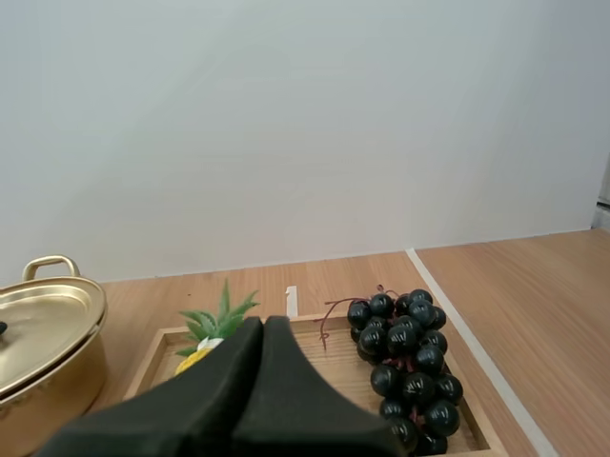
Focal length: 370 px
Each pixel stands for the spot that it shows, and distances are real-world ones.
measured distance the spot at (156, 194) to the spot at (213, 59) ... 176 millimetres
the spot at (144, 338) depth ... 390 millimetres
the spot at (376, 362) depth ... 277 millimetres
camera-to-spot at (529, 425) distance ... 259 millimetres
